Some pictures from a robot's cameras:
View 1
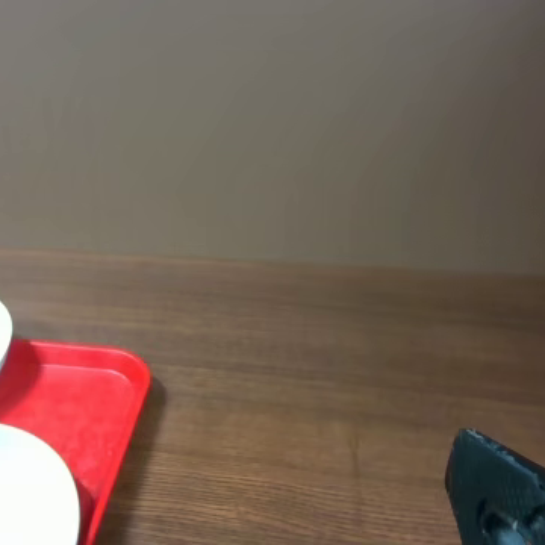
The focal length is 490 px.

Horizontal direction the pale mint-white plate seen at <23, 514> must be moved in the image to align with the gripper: right.
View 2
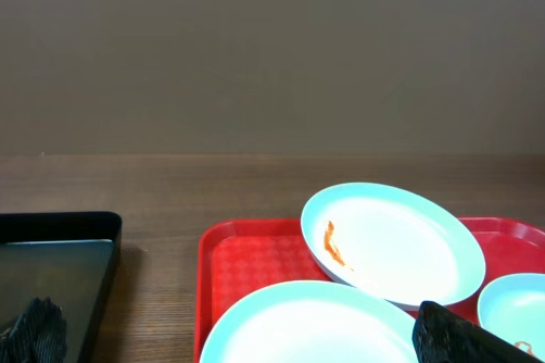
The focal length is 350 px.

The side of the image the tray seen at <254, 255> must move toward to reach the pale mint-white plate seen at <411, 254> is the right.
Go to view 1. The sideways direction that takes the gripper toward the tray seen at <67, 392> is left.
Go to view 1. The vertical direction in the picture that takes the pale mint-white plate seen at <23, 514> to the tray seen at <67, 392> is up.
